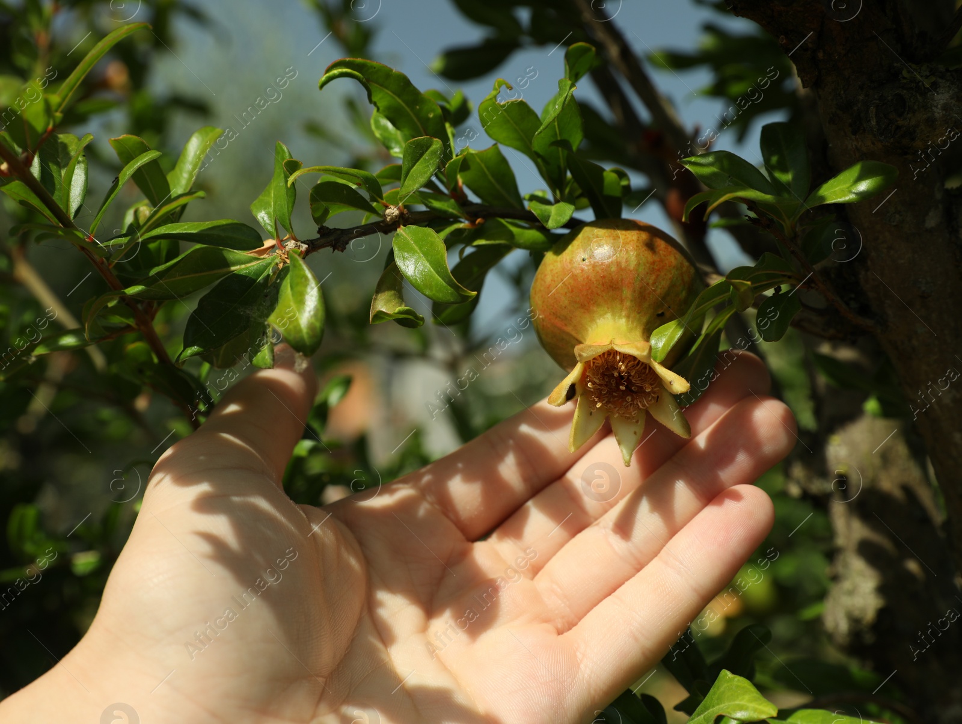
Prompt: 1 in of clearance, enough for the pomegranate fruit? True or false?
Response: False

